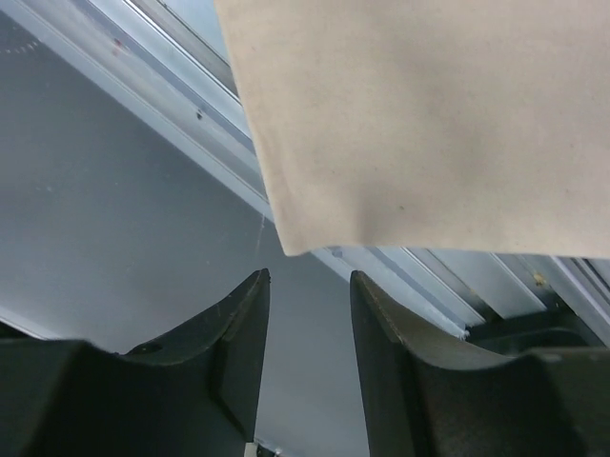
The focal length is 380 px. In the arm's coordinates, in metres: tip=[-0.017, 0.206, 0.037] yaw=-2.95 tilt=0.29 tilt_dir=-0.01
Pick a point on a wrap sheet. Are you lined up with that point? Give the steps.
Wrap sheet: pixel (416, 123)
Where the gripper would land: (327, 229)
Gap right in the image: about 0.028 m
Gap up in the image: about 0.058 m
Image right, in the arm's axes = (cos(yaw), sin(yaw)) = (cos(-2.95), sin(-2.95)) = (-0.982, -0.190)
Image up, in the arm's axes = (-sin(yaw), cos(yaw)) = (0.190, -0.982)
Move = gap right * image right + gap up * image up = 0.028 * (-0.982, -0.190) + 0.058 * (0.190, -0.982) = (-0.016, -0.062) m
Goal = tip + move = (-0.017, 0.206) + (-0.016, -0.062) = (-0.033, 0.144) m
Length of the move = sqrt((-0.016)^2 + (-0.062)^2) = 0.064 m
Lined up (within 0.02 m)? 0.064 >= 0.02, so no
